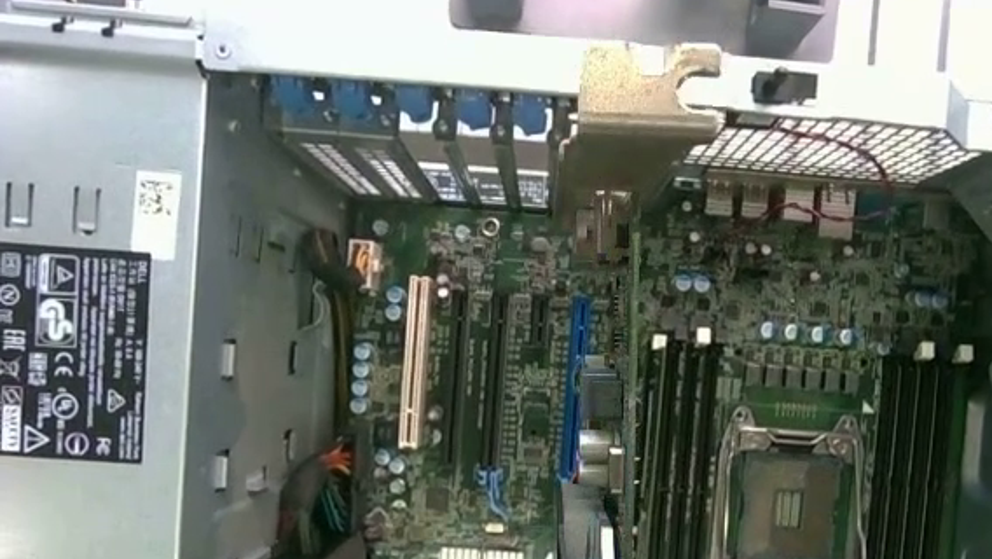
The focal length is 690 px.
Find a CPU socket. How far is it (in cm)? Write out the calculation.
Pixel: (786, 538)
Endpoints: (715, 502), (860, 513)
Size in pixels = sqrt((860 - 715)**2 + (513 - 502)**2) = 145 px
Real size ~ 7.7 cm
Distance from the camera = focal length * real size / size in pixels = 690 * 7.7 / 145 = 36.6 cm
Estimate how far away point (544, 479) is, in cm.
35.6
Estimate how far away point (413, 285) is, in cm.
34.0
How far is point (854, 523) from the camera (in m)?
0.360
